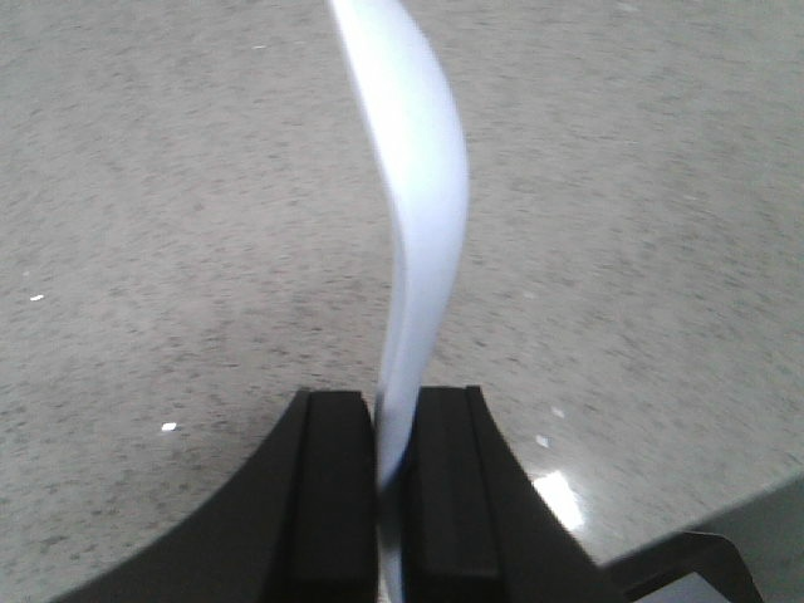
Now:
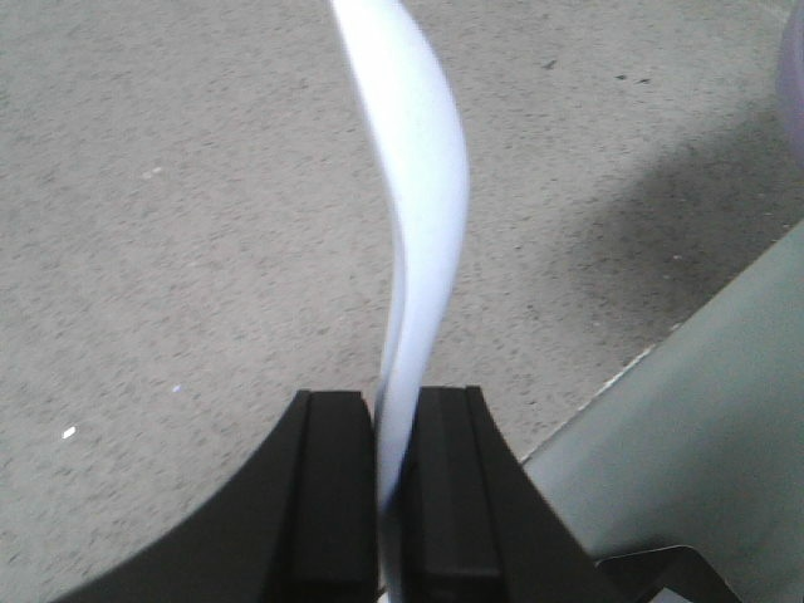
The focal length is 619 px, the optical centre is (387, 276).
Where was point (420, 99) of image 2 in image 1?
moved
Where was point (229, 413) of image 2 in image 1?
[454, 343]
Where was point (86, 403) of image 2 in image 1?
[309, 287]
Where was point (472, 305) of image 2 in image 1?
[746, 302]
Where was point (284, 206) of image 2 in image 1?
[550, 124]
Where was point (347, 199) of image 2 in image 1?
[624, 134]
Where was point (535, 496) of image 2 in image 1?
on the gripper
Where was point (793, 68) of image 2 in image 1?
out of view
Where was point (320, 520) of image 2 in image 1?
on the gripper
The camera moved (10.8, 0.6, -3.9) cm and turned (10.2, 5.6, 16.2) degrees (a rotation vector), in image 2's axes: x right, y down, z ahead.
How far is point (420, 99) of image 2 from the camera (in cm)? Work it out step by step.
In image 1: it moved, so can't triangulate
Depth by eye ≈ 9.7 cm
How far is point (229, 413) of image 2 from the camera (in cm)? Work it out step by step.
In image 1: (454, 343)
Lens distortion: small
Corrected for the turn = (454, 343) rotated by (-10.2, -5.6, -16.2) degrees = (427, 442)
Shift in x = 427 - 229 = 198 px
Pixels from centre = 427 - 387 = 40 px
Depth = (focal length · move right - pixels from centre · move ahead) / shift = (619 · 10.8 - 40 · (-3.9)) / 198 = (6685.2 - (-156)) / 198 = 6841.2 / 198 = 34.6 cm
